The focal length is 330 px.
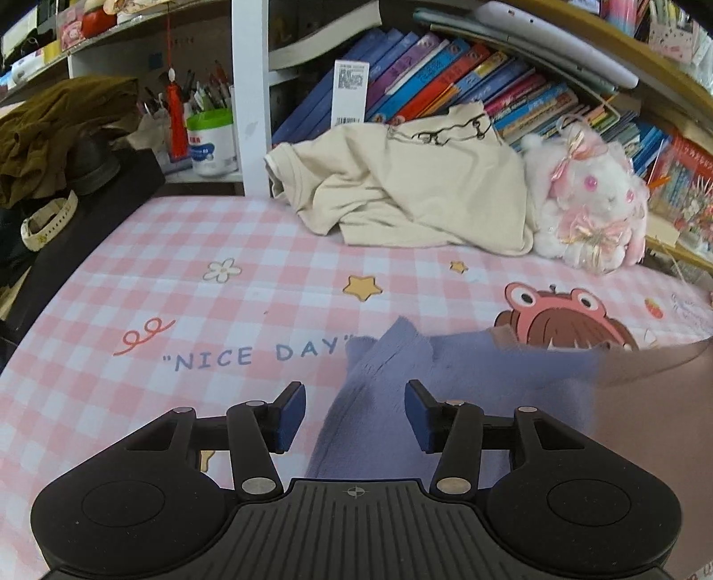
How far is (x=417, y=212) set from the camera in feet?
1.18

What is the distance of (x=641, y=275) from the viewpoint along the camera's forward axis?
37.3 cm

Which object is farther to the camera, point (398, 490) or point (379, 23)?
point (379, 23)

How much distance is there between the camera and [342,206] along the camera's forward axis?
0.35 metres

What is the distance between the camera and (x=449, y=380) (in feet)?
0.70

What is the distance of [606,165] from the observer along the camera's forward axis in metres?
0.28

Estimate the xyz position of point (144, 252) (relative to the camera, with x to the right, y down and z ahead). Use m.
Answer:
(-0.247, -0.065, 0.328)

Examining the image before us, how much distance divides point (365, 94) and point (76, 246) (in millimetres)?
403

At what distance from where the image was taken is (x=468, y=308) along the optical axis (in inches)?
11.63

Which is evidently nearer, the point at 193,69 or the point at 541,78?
the point at 541,78

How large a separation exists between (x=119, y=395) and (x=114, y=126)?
1.425 ft

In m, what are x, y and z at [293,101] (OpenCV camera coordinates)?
(-0.099, -0.321, 0.438)

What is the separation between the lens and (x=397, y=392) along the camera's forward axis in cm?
20.6

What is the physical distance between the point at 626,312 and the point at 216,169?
2.008 ft

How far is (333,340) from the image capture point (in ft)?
0.85

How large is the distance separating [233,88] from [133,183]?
0.21m

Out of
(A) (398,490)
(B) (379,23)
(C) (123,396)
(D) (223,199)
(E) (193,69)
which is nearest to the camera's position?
(A) (398,490)

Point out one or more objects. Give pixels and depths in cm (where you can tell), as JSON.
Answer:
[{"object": "crumpled cream shirt", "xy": [401, 192], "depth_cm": 35.7}, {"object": "watch", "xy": [45, 223]}, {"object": "olive garment", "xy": [58, 130]}, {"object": "pink checked mat", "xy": [178, 290], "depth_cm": 28.8}]
